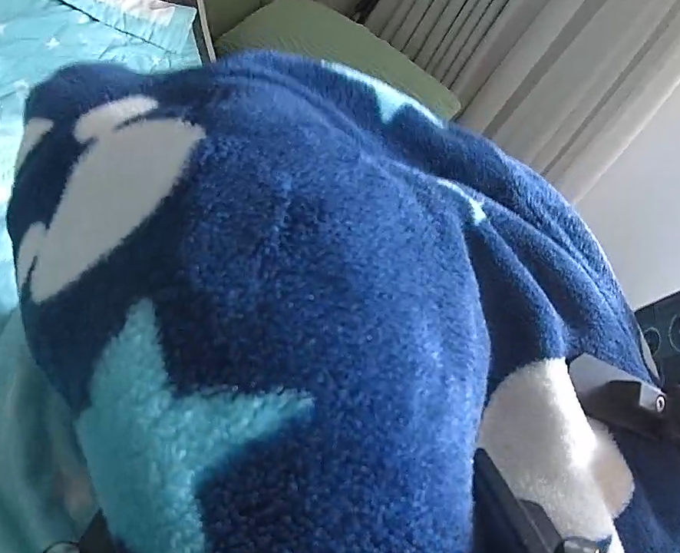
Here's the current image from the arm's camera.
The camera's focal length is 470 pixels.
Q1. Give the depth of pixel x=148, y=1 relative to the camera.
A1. Around 0.740 m

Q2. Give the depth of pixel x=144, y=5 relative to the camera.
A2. Around 0.735 m

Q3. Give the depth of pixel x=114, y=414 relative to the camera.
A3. Around 0.073 m

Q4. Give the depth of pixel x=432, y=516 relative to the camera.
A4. Around 0.073 m

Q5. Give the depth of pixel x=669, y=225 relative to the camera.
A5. Around 0.924 m

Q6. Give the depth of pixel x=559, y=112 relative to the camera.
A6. Around 0.949 m

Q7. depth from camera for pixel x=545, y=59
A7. Around 0.937 m

